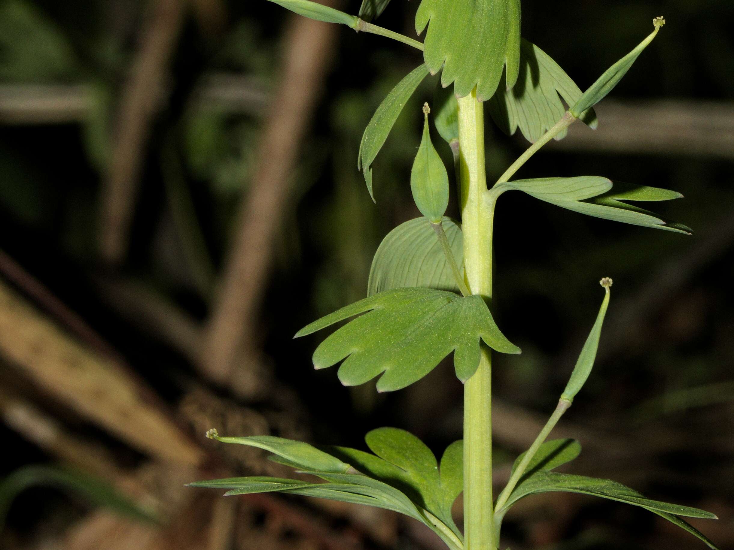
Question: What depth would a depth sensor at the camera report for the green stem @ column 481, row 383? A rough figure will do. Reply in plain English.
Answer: 16cm or so.

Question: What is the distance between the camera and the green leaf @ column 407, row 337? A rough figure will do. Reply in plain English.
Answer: I'd estimate 15cm.

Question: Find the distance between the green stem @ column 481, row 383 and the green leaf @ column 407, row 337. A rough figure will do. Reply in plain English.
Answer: Around 1cm, point to point.

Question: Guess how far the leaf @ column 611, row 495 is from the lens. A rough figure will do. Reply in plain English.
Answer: Its depth is about 15cm.

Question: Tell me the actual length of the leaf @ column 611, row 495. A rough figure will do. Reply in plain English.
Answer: I'd put the leaf @ column 611, row 495 at 2cm.

